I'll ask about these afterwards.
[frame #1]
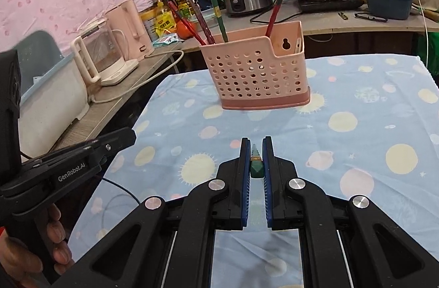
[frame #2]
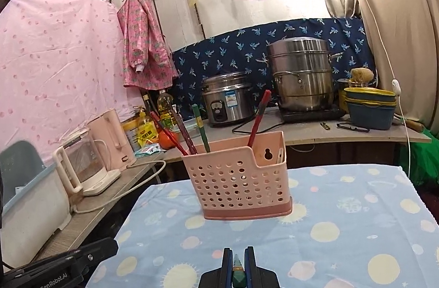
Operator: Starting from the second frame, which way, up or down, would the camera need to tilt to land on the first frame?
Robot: down
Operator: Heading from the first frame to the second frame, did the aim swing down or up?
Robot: up
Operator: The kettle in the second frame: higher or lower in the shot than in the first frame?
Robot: lower
